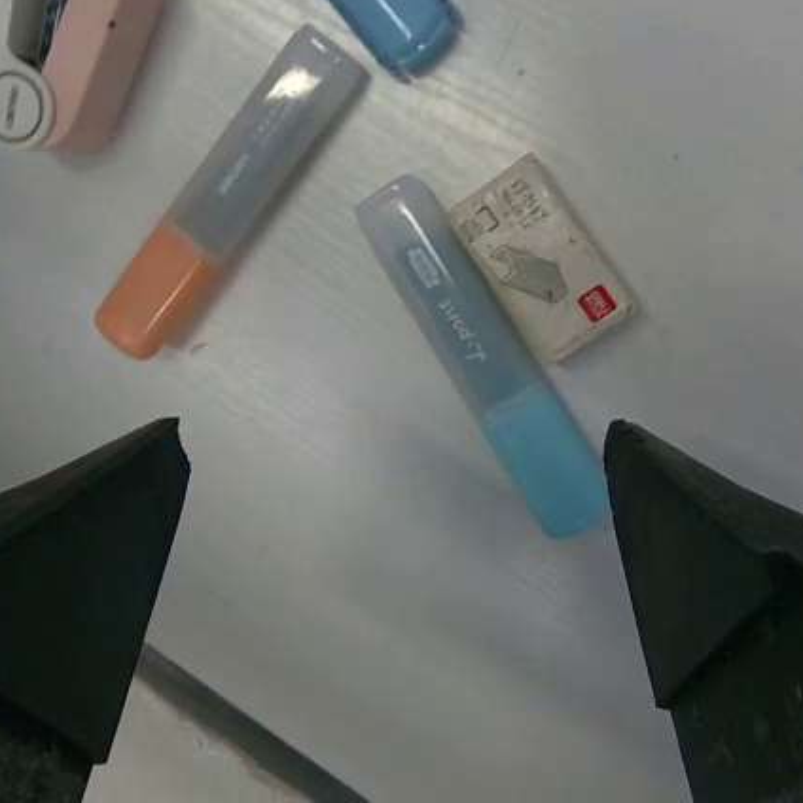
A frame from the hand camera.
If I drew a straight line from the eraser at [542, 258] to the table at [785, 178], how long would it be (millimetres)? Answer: 72 millimetres
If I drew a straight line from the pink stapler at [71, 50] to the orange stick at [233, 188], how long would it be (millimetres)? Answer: 62 millimetres
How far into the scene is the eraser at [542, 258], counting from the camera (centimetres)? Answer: 20.9 centimetres
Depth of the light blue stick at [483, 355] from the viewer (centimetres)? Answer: 21.7 centimetres
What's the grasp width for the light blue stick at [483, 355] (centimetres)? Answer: 2.4 centimetres
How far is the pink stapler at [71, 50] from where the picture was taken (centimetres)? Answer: 21.8 centimetres
